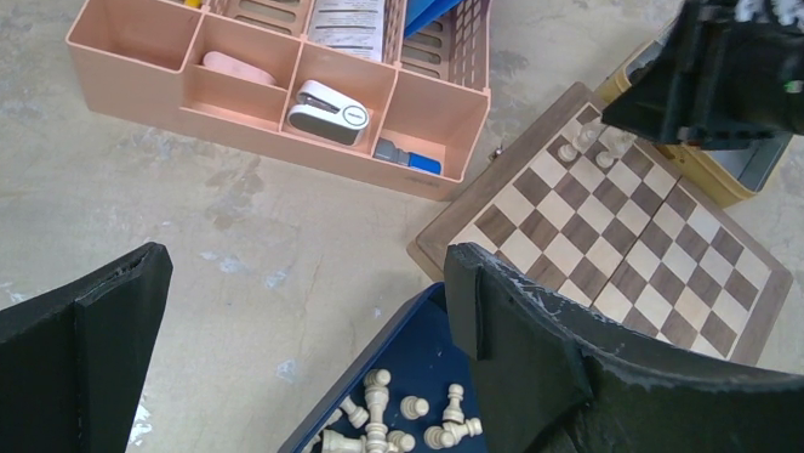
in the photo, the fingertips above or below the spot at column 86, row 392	above
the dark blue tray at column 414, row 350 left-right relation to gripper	right
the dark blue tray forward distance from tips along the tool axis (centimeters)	8.9
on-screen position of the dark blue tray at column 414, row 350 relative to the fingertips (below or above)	below
